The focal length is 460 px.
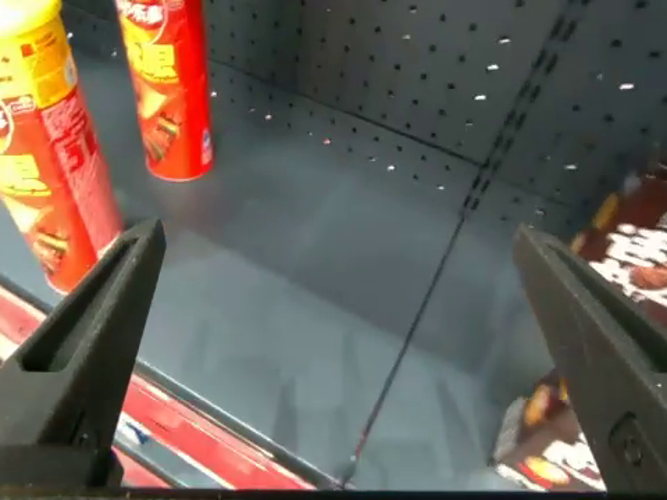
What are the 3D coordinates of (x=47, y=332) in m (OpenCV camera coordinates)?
(-0.052, 0.015, 0.080)

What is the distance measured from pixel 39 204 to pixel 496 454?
350 millimetres

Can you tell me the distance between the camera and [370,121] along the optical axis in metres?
0.518

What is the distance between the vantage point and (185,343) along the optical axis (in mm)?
334

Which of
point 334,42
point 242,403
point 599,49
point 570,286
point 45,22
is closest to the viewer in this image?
point 570,286

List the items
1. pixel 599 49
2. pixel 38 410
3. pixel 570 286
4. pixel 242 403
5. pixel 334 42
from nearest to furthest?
1. pixel 38 410
2. pixel 570 286
3. pixel 242 403
4. pixel 599 49
5. pixel 334 42

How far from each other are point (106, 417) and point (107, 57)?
60.2cm

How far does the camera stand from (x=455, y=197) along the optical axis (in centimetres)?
48.3

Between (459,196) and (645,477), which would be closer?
(645,477)

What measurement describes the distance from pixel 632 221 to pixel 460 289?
139mm

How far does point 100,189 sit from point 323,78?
0.932 feet

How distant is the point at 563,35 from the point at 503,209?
0.538 feet

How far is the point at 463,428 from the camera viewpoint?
0.327 m

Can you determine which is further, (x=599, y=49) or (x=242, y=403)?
(x=599, y=49)

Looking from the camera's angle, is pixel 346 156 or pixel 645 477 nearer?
pixel 645 477

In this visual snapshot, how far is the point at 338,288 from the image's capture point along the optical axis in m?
0.388

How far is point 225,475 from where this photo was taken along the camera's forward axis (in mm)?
313

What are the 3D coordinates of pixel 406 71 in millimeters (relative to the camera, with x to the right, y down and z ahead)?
(74, -183, 467)

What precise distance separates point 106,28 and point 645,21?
1.902ft

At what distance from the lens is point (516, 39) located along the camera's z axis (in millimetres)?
409

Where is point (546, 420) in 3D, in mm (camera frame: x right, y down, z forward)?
(118, 95, 258)

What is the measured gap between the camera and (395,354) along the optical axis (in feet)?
1.168

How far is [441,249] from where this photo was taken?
1.437 ft
